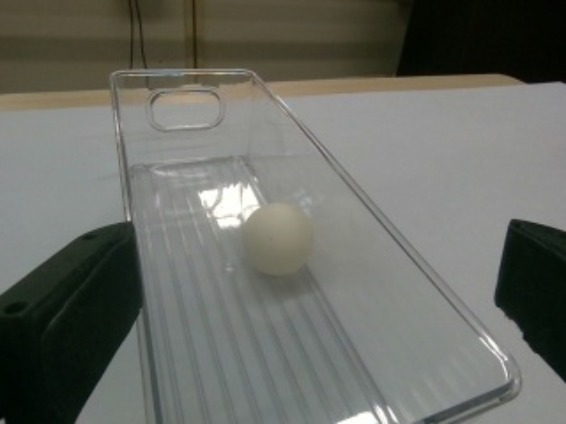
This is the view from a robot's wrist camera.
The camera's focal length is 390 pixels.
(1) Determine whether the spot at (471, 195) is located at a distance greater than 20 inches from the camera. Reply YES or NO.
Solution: NO
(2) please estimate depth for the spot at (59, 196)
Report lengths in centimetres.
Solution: Roughly 26.1 centimetres.
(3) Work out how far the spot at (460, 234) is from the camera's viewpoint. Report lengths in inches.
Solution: It's about 11.0 inches away.
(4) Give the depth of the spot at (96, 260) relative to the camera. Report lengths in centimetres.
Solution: Roughly 7.0 centimetres.
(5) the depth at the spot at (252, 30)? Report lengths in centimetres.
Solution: That's 146.6 centimetres.
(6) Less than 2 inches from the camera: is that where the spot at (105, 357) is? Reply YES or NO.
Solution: NO
